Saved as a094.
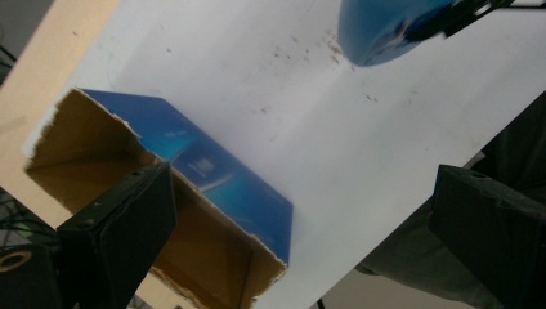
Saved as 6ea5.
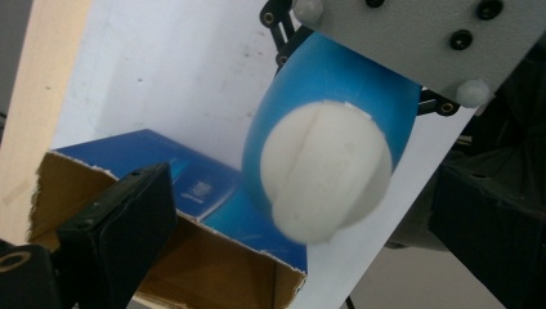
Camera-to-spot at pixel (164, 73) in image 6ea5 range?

37.2 cm

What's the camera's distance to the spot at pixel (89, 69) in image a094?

39.8 cm

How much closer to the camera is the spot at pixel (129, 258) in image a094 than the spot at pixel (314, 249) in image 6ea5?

34.9 cm

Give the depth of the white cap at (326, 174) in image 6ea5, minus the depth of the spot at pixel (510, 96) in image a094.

-30.1 cm

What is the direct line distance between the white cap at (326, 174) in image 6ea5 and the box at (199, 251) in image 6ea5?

31.9 cm

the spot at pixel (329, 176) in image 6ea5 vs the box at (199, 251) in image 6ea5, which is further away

the box at (199, 251) in image 6ea5

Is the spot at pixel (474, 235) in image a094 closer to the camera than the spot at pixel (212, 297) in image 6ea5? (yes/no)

yes

